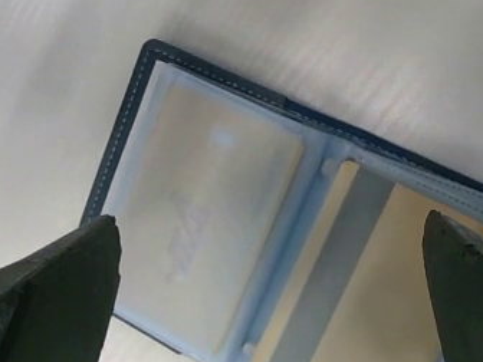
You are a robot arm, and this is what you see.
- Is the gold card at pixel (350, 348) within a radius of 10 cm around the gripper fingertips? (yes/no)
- Yes
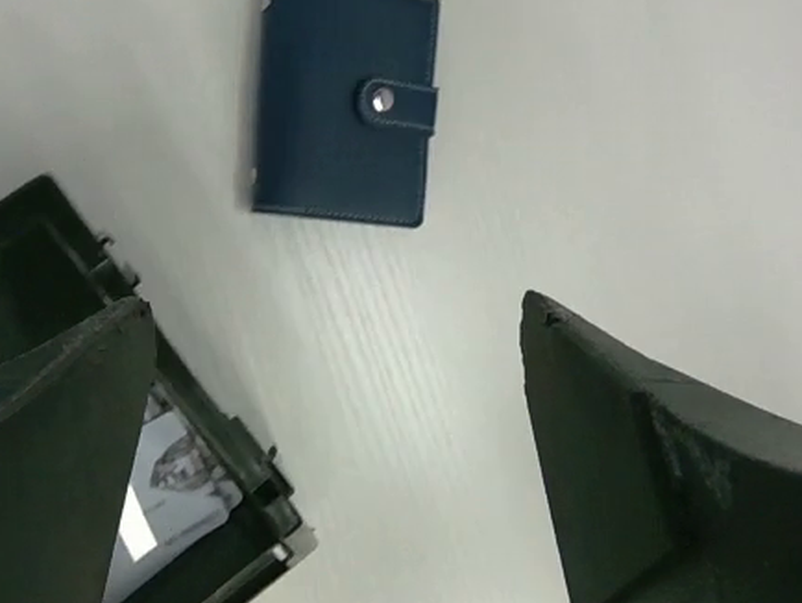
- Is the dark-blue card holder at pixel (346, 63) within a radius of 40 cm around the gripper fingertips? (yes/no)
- Yes
